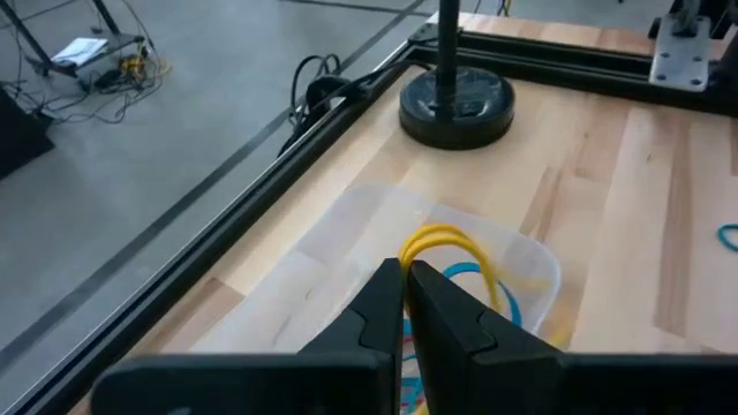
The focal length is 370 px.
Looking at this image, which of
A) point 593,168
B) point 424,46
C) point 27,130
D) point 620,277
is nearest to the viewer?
point 620,277

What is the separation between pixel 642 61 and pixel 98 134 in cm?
256.1

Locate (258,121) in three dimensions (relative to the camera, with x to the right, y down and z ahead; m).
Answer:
(-0.623, -0.492, 2.048)

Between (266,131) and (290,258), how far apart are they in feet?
5.89

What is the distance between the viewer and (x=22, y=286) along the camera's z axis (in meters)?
1.46

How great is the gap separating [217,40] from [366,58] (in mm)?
1256

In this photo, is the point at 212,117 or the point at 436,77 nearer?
the point at 436,77

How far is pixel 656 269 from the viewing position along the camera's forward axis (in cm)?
27.3

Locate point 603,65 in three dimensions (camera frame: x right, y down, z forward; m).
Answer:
(0.281, -0.178, 0.450)

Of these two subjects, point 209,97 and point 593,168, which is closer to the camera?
point 593,168

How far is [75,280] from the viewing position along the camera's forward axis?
1.45 meters

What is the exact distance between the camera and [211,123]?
2092mm

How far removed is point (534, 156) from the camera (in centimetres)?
36.9

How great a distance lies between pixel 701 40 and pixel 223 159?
182.7cm

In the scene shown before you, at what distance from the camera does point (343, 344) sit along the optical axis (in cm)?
6.1

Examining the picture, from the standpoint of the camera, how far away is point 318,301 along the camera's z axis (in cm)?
28.5

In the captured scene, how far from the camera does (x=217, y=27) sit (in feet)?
9.84

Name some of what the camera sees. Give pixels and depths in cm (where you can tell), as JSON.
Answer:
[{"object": "yellow rubber band", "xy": [443, 240]}, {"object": "black round-based stand", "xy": [454, 104], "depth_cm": 39.7}]
